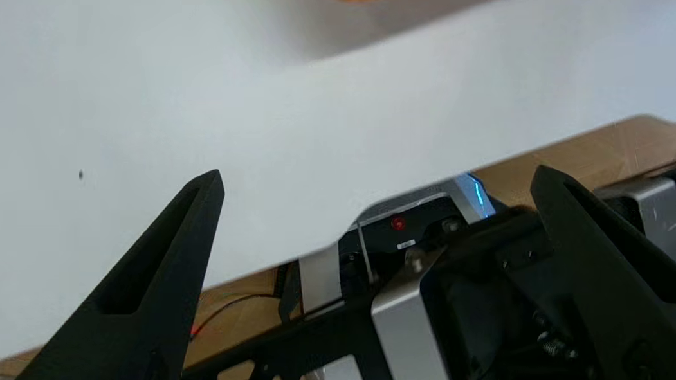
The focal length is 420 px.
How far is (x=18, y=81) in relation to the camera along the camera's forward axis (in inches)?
13.08

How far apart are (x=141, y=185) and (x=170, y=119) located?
0.06 metres

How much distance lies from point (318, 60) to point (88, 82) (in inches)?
7.41

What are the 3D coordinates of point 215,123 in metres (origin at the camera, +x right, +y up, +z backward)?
(-0.105, 0.057, -0.360)

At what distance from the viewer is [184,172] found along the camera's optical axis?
1.175 ft

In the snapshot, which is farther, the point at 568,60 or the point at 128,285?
the point at 568,60

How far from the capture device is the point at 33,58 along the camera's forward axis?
0.33 metres

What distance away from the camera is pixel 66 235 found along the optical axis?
0.34m

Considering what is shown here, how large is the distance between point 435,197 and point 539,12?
0.42 metres

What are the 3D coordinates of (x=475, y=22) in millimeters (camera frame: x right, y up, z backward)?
(132, 162, -398)

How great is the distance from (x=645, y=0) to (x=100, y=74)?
0.54m

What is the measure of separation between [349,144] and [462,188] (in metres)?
0.49

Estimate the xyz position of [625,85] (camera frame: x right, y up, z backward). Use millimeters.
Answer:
(309, 113, -433)

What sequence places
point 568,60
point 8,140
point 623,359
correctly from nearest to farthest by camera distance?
point 623,359, point 8,140, point 568,60

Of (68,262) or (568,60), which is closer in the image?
(68,262)

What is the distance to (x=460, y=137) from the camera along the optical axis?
0.40m

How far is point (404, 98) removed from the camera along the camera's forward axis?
1.278ft

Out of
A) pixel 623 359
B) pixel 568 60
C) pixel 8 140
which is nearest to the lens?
pixel 623 359

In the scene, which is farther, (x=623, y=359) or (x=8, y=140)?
(x=8, y=140)

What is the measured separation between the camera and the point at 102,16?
34.0cm

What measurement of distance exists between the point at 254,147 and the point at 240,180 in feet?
0.10

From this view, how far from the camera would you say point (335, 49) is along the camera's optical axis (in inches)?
14.79

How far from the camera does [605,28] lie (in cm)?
42.4
